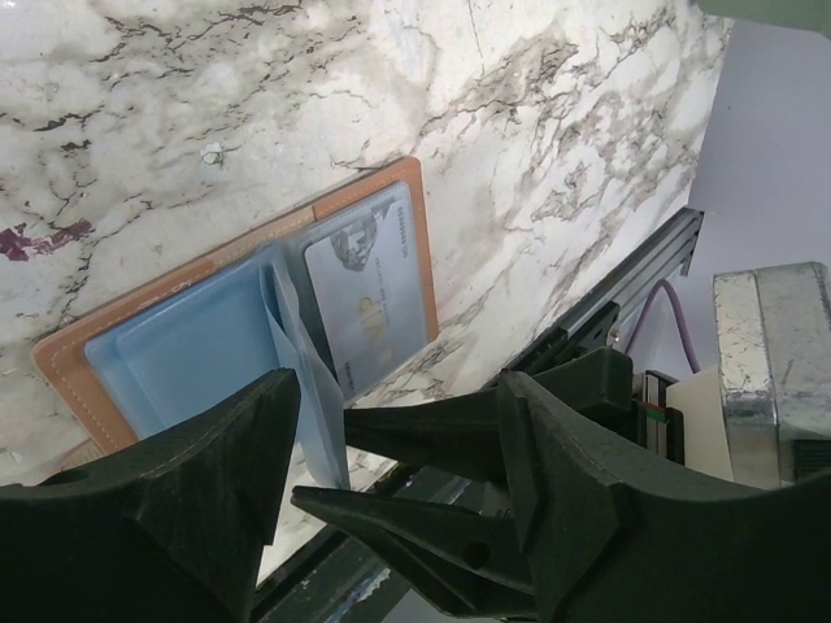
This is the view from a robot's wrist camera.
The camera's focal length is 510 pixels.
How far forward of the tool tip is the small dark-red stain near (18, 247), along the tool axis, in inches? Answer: 0.8 in
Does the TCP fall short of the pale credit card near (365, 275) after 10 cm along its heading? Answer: nope
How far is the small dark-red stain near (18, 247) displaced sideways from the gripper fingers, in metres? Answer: left by 0.100 m
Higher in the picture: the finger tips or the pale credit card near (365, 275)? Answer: the pale credit card near (365, 275)
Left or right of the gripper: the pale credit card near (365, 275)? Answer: left
